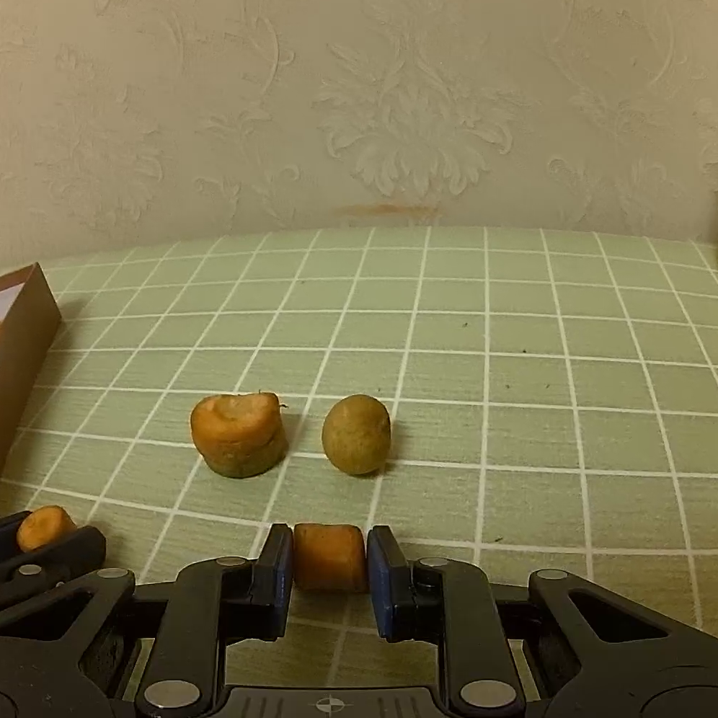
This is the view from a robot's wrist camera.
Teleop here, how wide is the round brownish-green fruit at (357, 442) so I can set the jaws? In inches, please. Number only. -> 1.0
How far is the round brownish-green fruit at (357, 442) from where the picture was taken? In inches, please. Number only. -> 7.4
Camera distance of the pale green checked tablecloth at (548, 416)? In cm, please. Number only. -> 20.8
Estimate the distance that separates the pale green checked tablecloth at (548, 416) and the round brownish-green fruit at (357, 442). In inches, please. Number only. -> 3.2
